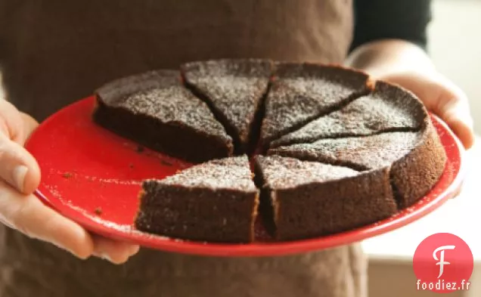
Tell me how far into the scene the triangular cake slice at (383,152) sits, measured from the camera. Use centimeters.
59.5 centimeters
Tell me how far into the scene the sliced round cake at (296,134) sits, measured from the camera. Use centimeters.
64.2 centimeters
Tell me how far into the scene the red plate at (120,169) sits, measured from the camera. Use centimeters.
61.6 centimeters
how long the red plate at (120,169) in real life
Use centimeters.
26.7 centimeters
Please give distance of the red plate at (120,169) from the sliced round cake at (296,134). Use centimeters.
13.0 centimeters
